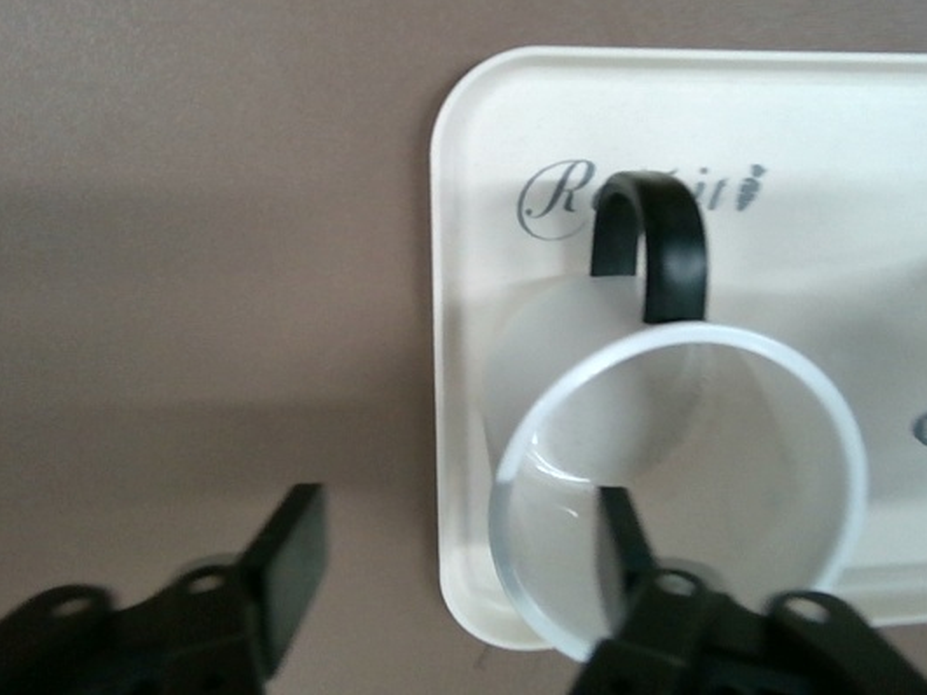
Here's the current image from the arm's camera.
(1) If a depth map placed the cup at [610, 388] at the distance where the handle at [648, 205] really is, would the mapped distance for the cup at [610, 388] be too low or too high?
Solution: too low
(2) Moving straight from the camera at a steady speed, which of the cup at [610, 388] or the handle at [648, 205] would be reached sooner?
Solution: the handle
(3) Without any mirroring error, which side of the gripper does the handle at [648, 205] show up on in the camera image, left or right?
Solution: right
